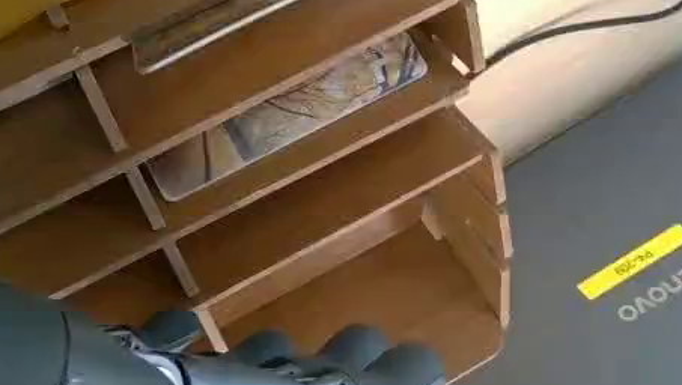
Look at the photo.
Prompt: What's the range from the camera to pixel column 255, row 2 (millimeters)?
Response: 165 mm

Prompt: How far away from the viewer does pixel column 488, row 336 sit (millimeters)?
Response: 270 mm

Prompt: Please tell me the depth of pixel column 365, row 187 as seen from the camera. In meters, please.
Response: 0.21 m

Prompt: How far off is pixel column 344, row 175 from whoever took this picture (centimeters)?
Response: 22 cm

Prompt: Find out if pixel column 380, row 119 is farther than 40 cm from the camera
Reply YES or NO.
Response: NO

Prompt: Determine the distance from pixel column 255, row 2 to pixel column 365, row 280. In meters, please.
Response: 0.15 m

